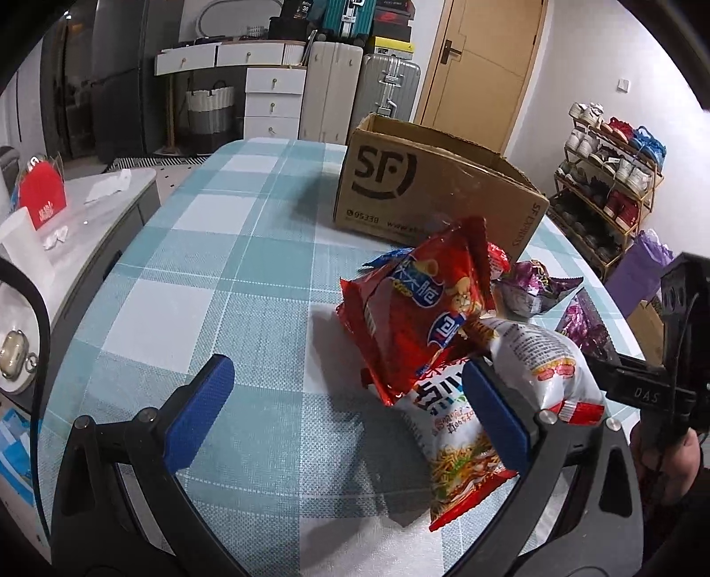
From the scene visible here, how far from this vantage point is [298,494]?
0.415ft

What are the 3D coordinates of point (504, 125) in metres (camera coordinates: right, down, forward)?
(2.036, -2.016, 2.727)

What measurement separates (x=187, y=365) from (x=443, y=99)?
3369mm

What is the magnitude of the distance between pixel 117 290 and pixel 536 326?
0.354 m

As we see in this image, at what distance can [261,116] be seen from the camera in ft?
5.694

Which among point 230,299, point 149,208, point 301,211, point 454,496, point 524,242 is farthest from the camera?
point 149,208

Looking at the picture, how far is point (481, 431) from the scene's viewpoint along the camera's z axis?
118 mm

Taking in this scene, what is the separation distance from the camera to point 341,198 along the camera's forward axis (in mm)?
296

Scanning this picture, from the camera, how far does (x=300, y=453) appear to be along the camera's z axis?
14.7 cm

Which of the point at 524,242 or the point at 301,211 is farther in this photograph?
the point at 301,211

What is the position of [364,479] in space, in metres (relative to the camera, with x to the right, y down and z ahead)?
(0.010, 0.129, 0.141)

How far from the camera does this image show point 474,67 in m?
2.176

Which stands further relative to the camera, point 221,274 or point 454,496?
point 221,274

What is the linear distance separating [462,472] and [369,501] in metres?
0.064

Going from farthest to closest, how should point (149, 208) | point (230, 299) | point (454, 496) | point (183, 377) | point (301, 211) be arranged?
point (149, 208)
point (301, 211)
point (230, 299)
point (183, 377)
point (454, 496)

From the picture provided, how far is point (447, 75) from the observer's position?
227.2 cm

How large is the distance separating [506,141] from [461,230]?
3921 millimetres

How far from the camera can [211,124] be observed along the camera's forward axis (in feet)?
5.339

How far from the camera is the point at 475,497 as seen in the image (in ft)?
0.333

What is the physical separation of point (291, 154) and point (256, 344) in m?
0.428

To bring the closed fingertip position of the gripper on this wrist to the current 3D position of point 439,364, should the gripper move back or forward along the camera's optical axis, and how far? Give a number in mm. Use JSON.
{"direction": "forward", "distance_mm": 32}

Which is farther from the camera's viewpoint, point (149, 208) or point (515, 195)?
point (149, 208)

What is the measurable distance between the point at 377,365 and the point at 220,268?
0.182 metres

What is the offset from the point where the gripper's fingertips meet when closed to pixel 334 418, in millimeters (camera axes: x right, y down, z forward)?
(-10, 61, 39)

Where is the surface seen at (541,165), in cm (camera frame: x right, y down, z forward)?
(222.9, -131.9, 238.8)

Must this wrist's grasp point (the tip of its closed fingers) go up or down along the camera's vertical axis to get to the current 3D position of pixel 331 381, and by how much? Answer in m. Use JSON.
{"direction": "down", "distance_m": 0.040}

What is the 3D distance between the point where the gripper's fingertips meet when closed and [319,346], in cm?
8.5
